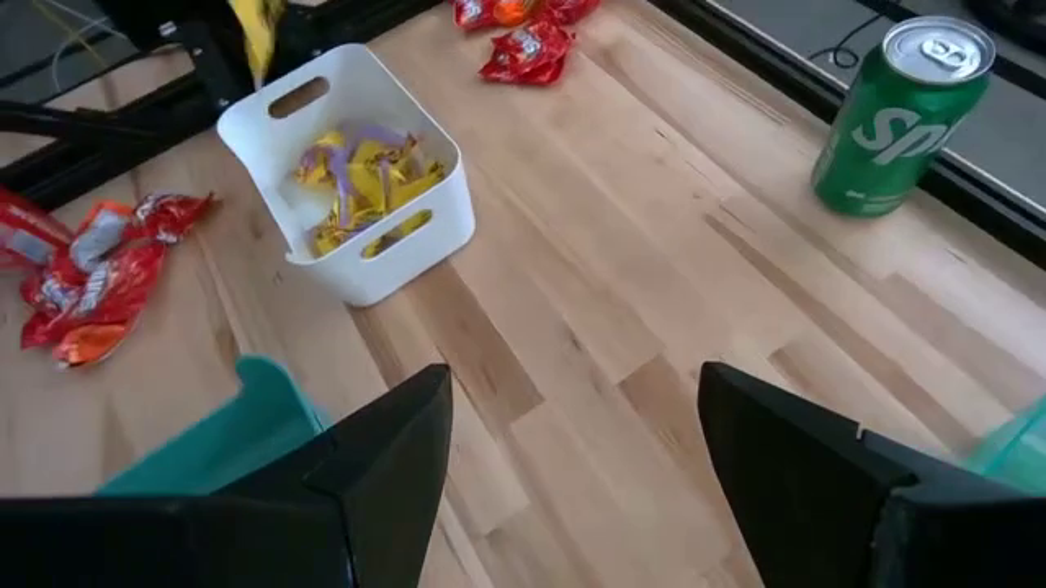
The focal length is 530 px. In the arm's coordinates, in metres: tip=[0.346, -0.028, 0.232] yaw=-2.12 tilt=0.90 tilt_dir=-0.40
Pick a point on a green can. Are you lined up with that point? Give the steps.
Green can: pixel (920, 84)
Where the gripper would land if lowered straight down: (626, 527)
Error right in the image ≈ 0.180 m
Error up in the image ≈ 0.205 m
Image right, in the arm's axes = (cos(yaw), sin(yaw)) = (cos(-2.12), sin(-2.12)) = (-0.522, -0.853)
Image up, in the arm's axes = (-sin(yaw), cos(yaw)) = (0.853, -0.522)
Move = error right * image right + error up * image up = 0.180 * (-0.522, -0.853) + 0.205 * (0.853, -0.522) = (0.081, -0.261) m
New position = tip + move = (0.346, -0.028) + (0.081, -0.261) = (0.427, -0.289) m
Distance to move = sqrt(0.081^2 + (-0.261)^2) = 0.273 m
Lined up (within 0.02 m)? 0.273 >= 0.02, so no
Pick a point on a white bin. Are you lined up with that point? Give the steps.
White bin: pixel (368, 98)
Where the gripper would land if lowered straight down: (626, 527)
Error right in the image ≈ -0.194 m
Error up in the image ≈ 0.343 m
Image right, in the arm's axes = (cos(yaw), sin(yaw)) = (cos(-2.12), sin(-2.12)) = (-0.522, -0.853)
Image up, in the arm's axes = (-sin(yaw), cos(yaw)) = (0.853, -0.522)
Move = error right * image right + error up * image up = -0.194 * (-0.522, -0.853) + 0.343 * (0.853, -0.522) = (0.394, -0.014) m
New position = tip + move = (0.346, -0.028) + (0.394, -0.014) = (0.740, -0.042) m
Distance to move = sqrt(0.394^2 + (-0.014)^2) = 0.394 m
Lined up (within 0.02 m)? 0.394 >= 0.02, so no
